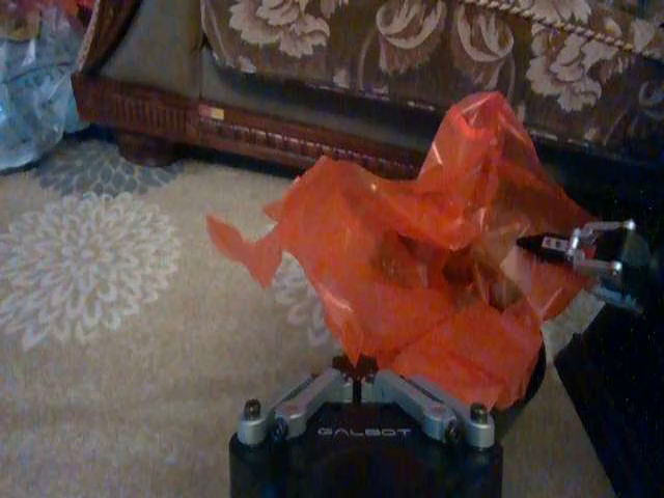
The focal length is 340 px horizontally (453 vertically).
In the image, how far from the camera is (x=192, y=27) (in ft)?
2.305

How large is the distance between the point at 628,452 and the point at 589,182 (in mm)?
567

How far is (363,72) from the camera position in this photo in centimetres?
68.6

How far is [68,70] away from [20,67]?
0.266ft

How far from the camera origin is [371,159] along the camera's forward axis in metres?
0.867

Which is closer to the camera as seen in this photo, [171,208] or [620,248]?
[620,248]

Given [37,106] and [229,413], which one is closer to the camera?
[229,413]

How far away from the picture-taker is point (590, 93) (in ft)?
2.408

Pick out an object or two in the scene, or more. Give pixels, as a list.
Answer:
- bin (534, 379)

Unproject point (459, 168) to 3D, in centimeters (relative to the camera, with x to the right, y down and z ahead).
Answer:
(12.6, -6.6, 35.0)

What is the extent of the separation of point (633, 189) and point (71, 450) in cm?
132.0

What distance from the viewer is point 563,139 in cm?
76.7

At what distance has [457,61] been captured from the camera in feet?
2.261

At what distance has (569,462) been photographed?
0.611m

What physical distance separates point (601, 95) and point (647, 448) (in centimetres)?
53.6

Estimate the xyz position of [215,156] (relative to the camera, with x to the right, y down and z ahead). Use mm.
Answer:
(-346, -205, 954)

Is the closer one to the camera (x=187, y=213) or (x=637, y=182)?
(x=187, y=213)

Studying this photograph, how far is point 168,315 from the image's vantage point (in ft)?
2.018
